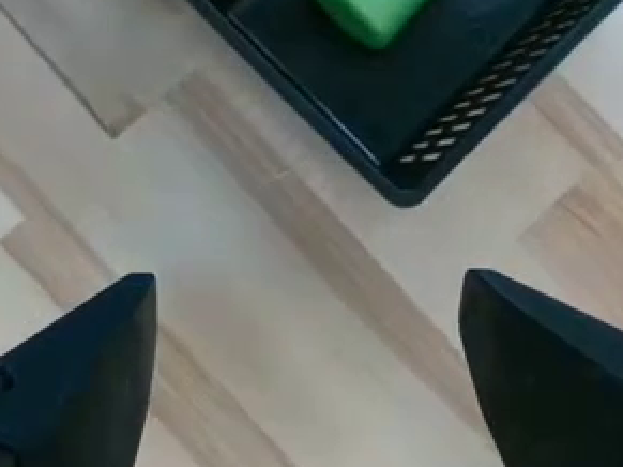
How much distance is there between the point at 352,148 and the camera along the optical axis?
22.2 cm

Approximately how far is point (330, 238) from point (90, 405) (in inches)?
7.91

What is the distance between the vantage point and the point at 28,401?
0.065 metres

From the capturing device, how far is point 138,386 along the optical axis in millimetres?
92

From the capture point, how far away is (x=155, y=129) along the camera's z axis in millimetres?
267

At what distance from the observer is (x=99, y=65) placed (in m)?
0.263

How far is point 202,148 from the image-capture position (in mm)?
268

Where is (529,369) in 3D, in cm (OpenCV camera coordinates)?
(2.7, 1.6, 8.8)

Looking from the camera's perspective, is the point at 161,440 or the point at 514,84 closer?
the point at 514,84

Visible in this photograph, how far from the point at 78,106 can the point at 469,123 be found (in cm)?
14.8

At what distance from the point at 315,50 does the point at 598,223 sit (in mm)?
126

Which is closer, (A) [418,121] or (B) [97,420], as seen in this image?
(B) [97,420]

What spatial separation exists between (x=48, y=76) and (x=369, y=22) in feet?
0.414

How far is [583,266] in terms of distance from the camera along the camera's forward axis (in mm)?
272

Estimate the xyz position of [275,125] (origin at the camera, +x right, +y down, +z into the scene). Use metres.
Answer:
(-0.014, -0.042, 0.267)

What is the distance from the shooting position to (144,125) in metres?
0.266

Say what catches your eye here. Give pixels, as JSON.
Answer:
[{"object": "basket", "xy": [517, 46]}]
